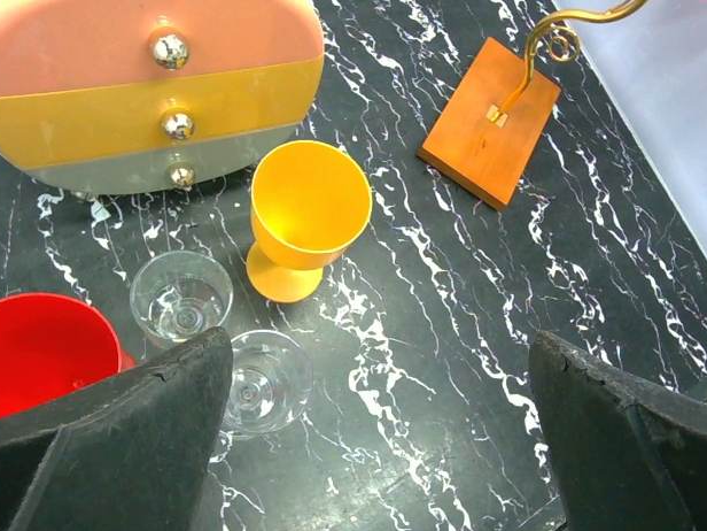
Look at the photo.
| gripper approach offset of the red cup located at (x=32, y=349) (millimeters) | 79 |
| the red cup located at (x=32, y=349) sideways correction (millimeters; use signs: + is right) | -217 |
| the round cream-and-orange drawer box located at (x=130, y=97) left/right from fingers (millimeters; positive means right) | -164 |
